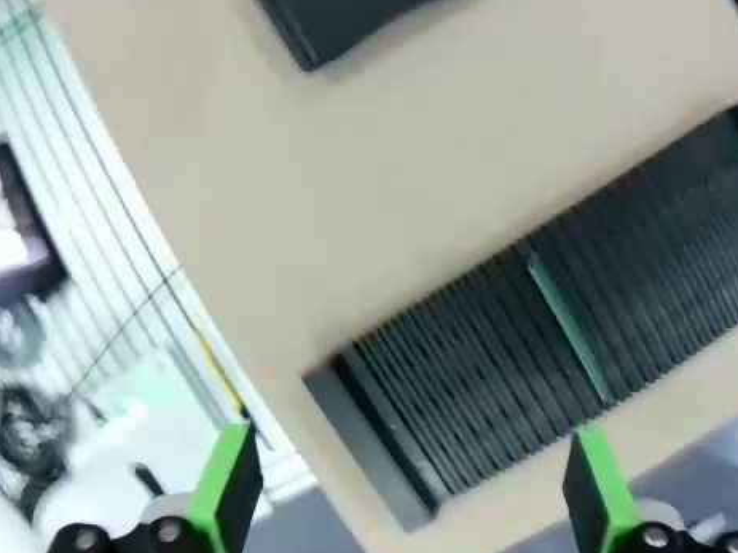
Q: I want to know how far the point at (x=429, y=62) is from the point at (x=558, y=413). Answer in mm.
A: roughly 334 mm
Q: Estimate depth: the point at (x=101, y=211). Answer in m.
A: roughly 0.675 m
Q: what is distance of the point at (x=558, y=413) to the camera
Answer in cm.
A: roughly 48.0 cm
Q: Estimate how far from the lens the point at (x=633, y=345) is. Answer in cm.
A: roughly 46.5 cm
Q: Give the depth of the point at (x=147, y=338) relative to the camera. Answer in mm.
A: roughly 681 mm
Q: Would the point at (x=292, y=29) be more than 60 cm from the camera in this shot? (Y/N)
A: N
